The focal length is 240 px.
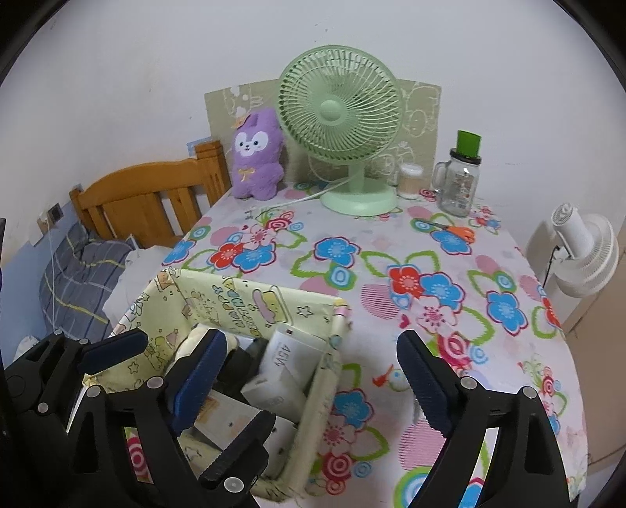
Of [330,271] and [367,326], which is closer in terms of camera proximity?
[367,326]

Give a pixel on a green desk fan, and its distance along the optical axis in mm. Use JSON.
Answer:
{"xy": [340, 129], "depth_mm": 329}

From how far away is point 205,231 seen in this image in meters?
0.464

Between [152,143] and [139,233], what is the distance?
392 mm

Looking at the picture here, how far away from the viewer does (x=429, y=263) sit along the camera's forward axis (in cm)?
34.9

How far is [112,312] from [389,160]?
76.1 centimetres

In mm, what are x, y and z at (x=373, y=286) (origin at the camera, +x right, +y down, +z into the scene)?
(86, 25, 321)

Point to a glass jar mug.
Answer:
[457,183]

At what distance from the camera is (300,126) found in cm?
35.5

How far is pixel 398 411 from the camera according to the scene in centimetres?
19.5

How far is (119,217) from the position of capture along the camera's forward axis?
75.6 cm

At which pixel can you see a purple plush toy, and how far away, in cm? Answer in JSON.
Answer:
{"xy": [256, 154], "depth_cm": 49.2}

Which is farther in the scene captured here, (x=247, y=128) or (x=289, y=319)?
(x=247, y=128)

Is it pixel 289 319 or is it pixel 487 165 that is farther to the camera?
pixel 487 165

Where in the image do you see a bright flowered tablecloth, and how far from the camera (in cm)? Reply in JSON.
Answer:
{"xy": [391, 250], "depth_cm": 37.8}

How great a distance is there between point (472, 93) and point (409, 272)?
492 mm

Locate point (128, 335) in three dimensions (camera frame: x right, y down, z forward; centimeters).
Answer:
(-12.0, 4.5, 12.0)

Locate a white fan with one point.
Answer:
(583,250)

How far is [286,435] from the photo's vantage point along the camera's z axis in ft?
0.412

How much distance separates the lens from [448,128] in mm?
447

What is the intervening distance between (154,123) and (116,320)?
58.5cm

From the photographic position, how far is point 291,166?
59.7cm
